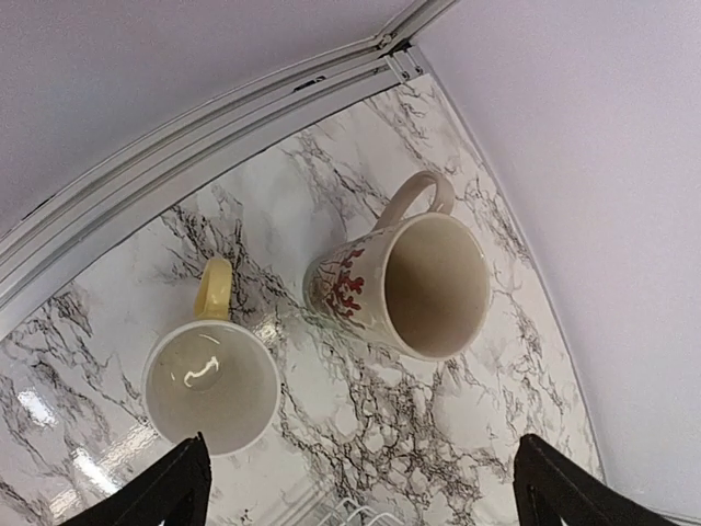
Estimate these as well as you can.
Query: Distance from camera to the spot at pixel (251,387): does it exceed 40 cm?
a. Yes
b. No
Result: b
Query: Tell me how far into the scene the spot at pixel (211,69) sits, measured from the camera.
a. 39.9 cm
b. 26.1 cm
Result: b
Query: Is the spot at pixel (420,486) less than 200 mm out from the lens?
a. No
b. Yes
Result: a
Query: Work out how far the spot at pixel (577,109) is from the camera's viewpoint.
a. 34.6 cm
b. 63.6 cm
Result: a
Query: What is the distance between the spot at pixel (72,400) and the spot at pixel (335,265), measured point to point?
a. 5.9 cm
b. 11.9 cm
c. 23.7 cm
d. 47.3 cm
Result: c
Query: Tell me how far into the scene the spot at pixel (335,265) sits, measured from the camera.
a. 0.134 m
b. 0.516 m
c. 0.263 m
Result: c
